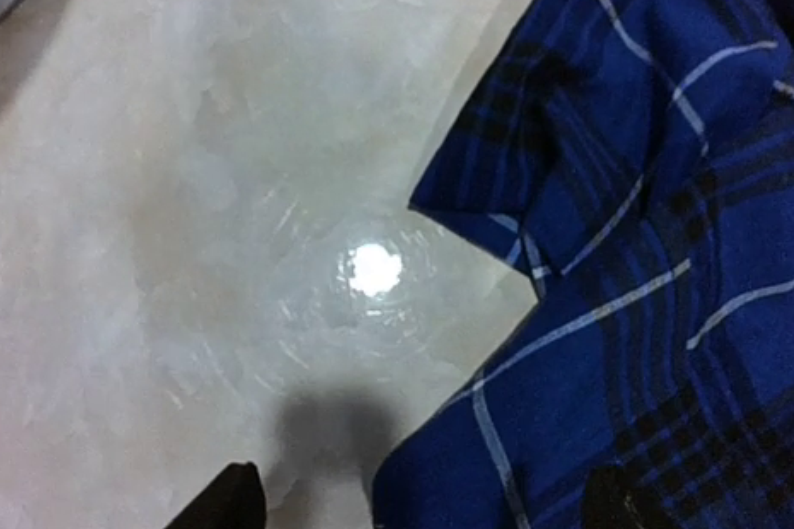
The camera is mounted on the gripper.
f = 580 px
Question: What lateral offset do the fingertips have to make up to be aligned with the plaid cloth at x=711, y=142?
Answer: Right 90 mm

Question: How far ahead of your fingertips is the plaid cloth, counting only the way the gripper faces?
Answer: ~96 mm

Question: Along the gripper frame's vertical axis, how far is the plaid cloth from where the gripper points?
Answer: Up 33 mm

